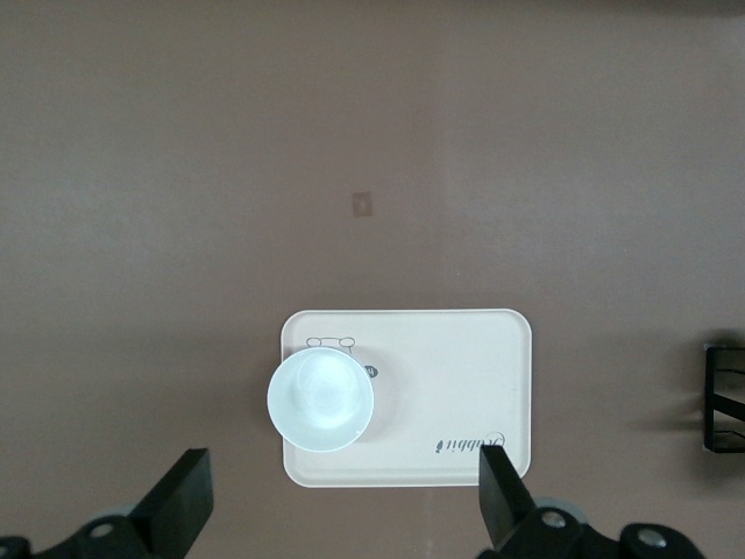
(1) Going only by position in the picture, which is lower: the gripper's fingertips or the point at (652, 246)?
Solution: In the picture, the gripper's fingertips appear lower than the point at (652, 246).
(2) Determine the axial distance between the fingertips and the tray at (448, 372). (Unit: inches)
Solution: Roughly 15.3 in ahead of the tips.
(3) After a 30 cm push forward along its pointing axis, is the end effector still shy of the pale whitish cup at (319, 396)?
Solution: yep
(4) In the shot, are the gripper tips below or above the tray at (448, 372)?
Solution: In the shot, the gripper tips are below the tray at (448, 372).
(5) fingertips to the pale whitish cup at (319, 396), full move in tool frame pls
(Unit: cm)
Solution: Go 5.9 cm to the left, 10.6 cm down and 37.2 cm forward.
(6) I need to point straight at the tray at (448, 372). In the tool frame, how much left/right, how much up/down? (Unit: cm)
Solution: Aligning the claw with the tray at (448, 372) in the tool frame takes 9.9 cm to the right and 8.0 cm down.
